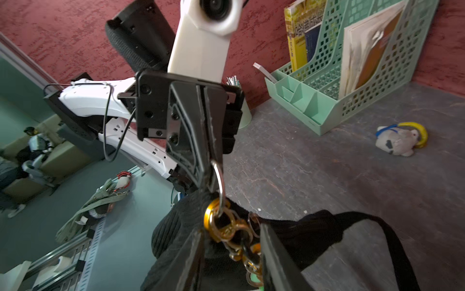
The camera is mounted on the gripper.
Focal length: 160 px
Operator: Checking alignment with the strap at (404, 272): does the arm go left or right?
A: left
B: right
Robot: B
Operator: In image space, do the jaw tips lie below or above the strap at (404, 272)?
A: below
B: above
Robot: B
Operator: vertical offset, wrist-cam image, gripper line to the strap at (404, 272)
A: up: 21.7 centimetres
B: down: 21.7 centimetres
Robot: B
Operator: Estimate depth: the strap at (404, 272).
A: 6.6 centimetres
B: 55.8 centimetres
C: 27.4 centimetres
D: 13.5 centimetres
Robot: C
